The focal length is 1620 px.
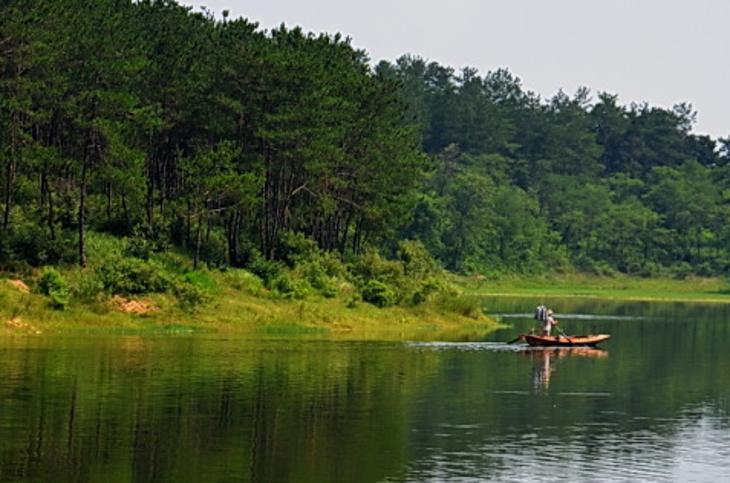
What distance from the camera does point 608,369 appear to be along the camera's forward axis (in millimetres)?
67310

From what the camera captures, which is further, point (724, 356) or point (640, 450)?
point (724, 356)

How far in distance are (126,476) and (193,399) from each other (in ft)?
45.9

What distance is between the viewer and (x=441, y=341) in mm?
79409

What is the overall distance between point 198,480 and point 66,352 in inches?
1171

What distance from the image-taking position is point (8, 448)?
37.0 meters

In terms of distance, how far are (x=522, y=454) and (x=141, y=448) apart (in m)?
9.30

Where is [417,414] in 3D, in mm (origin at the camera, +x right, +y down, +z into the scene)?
(1513, 5046, 46928)

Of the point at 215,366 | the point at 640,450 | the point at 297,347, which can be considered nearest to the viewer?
the point at 640,450

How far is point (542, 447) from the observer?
4120 cm

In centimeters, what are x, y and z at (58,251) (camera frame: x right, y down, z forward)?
(-1497, 50, 7985)

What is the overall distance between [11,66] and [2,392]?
1416 inches

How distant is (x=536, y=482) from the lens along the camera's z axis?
3568 cm

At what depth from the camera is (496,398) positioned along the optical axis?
52.8 metres

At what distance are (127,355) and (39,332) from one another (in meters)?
9.81

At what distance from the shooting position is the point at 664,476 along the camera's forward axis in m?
37.7

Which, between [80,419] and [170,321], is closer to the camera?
[80,419]

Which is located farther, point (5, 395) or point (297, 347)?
point (297, 347)

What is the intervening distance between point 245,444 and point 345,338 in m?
39.5

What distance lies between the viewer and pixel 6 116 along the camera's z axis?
7708 cm

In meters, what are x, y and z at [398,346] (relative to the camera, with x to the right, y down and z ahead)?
(1.57, 4.87, 75.04)

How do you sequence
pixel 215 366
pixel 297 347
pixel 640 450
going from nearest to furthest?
pixel 640 450 < pixel 215 366 < pixel 297 347

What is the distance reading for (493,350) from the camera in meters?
75.2
